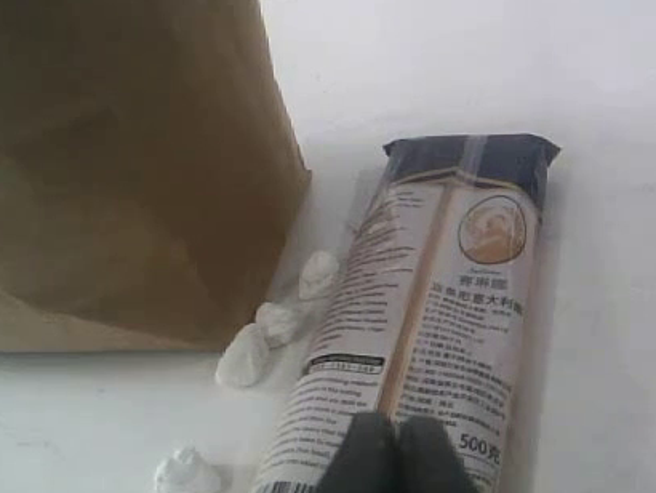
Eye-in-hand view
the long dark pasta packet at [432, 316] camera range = 12.4 inches
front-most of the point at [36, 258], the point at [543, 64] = The point at [36, 258]
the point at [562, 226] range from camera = 15.1 inches
